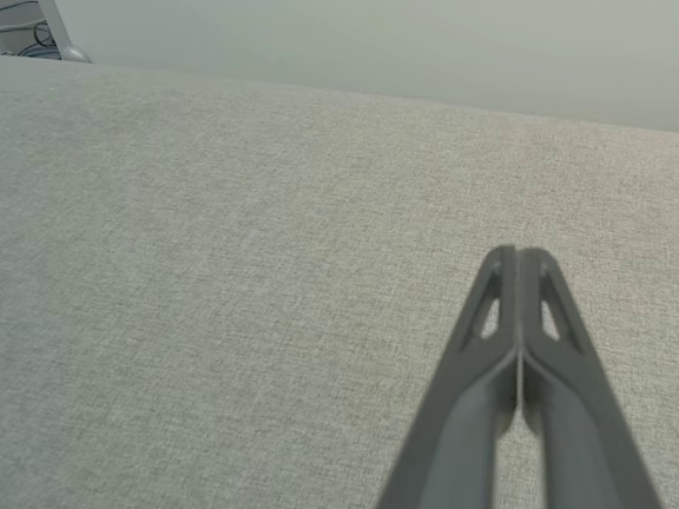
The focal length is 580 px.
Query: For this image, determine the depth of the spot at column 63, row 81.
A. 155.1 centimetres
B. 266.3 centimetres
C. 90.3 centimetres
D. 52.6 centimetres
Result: D
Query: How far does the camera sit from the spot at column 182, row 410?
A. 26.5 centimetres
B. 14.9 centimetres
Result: A
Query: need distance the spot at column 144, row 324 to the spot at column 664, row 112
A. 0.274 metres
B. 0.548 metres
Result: B
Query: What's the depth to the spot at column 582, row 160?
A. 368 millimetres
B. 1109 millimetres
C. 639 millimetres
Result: A
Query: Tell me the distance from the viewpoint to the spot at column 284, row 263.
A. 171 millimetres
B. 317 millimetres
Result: B
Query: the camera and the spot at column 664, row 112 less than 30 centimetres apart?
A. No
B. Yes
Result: A
